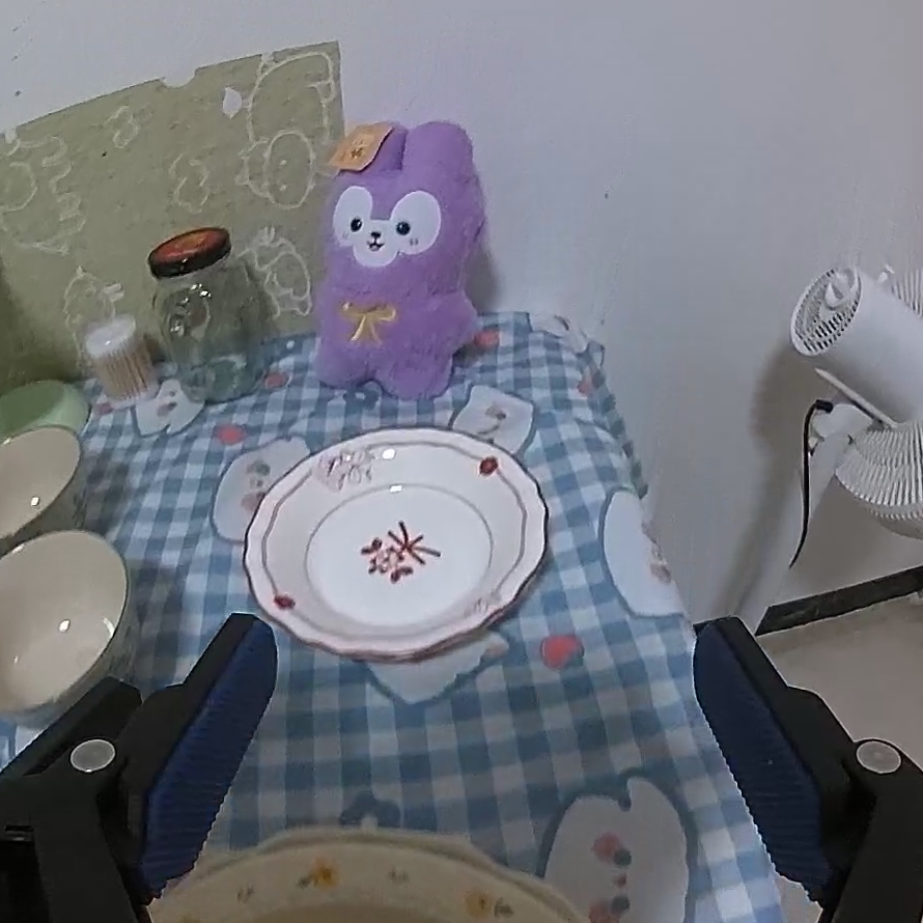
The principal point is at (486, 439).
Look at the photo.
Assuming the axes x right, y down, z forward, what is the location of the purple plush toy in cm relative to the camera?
[-6.0, -18.0, 45.7]

